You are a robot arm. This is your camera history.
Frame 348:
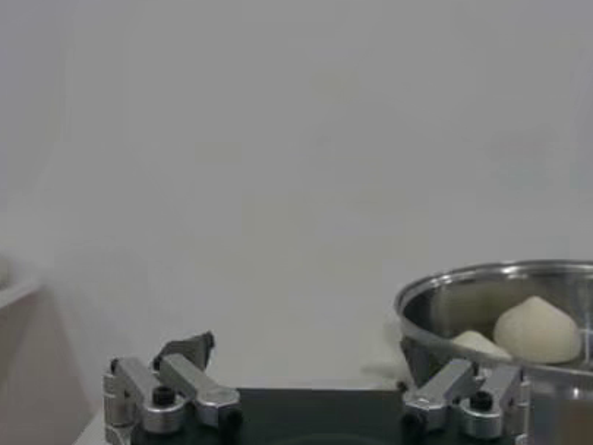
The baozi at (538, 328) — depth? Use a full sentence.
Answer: The distance between the camera and the baozi at (538, 328) comes out to 45.9 cm.
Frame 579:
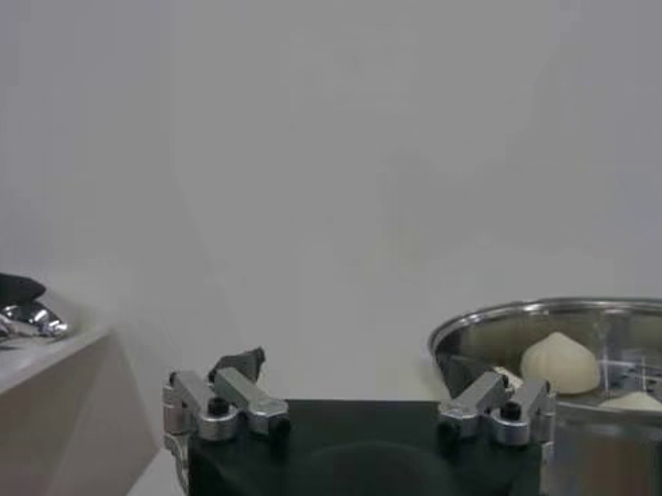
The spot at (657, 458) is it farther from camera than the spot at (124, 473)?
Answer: no
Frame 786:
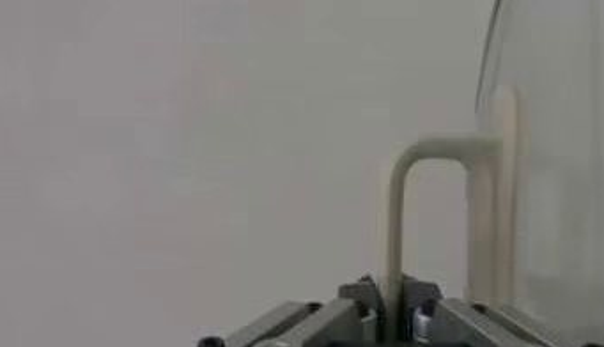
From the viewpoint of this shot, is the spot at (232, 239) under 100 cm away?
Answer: yes
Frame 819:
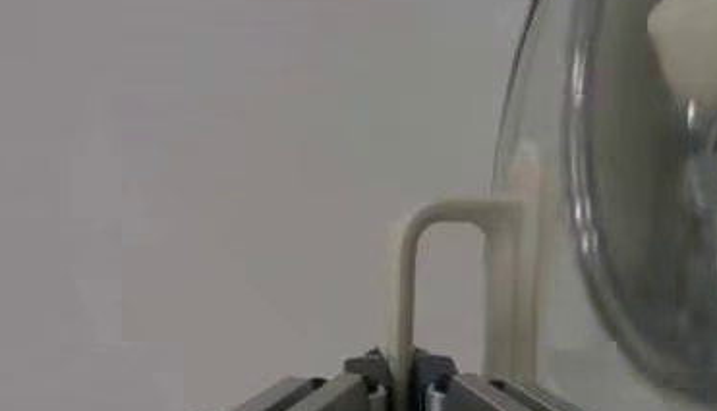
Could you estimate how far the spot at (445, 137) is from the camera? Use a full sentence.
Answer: The spot at (445, 137) has a depth from the camera of 54.7 cm.
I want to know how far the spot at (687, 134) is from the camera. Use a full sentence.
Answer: Along the camera's viewing axis, the spot at (687, 134) is 32.3 cm out.
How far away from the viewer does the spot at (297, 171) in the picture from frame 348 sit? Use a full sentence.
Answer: The distance between the camera and the spot at (297, 171) in the picture from frame 348 comes out to 70.0 cm.
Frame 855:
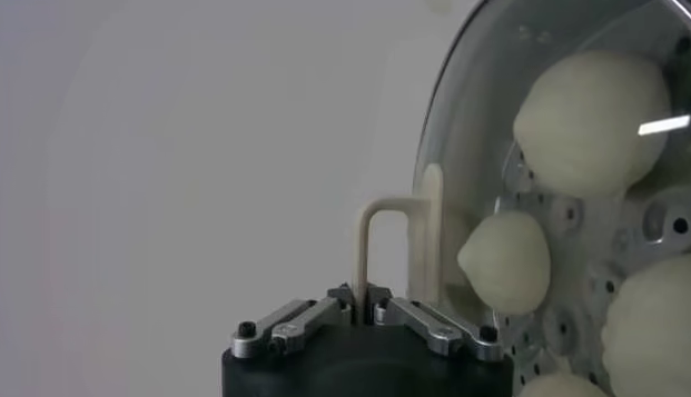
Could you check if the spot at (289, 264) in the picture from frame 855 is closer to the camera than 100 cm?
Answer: yes
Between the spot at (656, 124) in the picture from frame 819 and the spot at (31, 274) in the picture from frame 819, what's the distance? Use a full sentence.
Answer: The vector from the spot at (656, 124) in the picture from frame 819 to the spot at (31, 274) in the picture from frame 819 has a length of 49.4 cm.
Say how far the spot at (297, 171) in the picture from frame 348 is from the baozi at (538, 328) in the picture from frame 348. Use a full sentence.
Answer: A straight line from the spot at (297, 171) in the picture from frame 348 to the baozi at (538, 328) in the picture from frame 348 would be 37.5 cm long.
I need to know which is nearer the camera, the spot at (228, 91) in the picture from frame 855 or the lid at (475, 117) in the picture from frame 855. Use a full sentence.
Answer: When the spot at (228, 91) in the picture from frame 855 and the lid at (475, 117) in the picture from frame 855 are compared by distance to the camera, the closer is the lid at (475, 117) in the picture from frame 855.
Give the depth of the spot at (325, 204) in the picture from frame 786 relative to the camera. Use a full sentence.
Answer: The distance from the camera to the spot at (325, 204) in the picture from frame 786 is 58.0 cm.
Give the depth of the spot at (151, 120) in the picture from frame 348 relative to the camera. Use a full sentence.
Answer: The photo places the spot at (151, 120) in the picture from frame 348 at a depth of 69.1 cm.
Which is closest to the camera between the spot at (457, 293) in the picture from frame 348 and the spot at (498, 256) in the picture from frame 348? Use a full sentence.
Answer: Between the spot at (457, 293) in the picture from frame 348 and the spot at (498, 256) in the picture from frame 348, the one closer to the camera is the spot at (457, 293) in the picture from frame 348.
